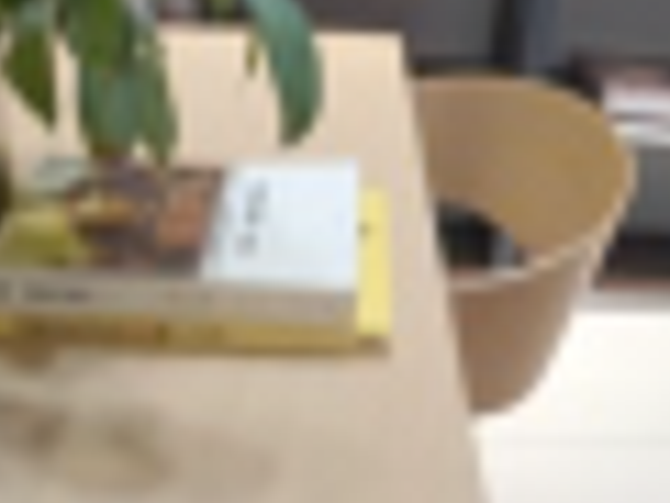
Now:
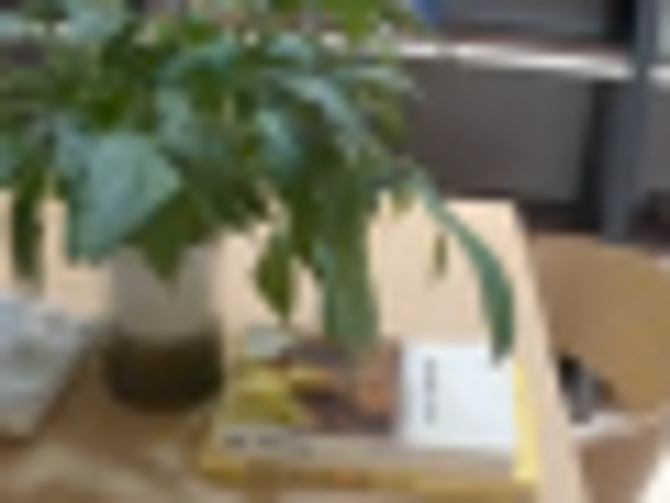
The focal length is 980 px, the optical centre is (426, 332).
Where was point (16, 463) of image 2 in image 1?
out of view
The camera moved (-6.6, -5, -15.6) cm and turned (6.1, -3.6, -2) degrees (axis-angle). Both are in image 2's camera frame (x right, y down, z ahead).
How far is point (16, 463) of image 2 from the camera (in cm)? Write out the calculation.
Same point in image 1: out of view, so can't triangulate
Estimated depth: about 63.8 cm
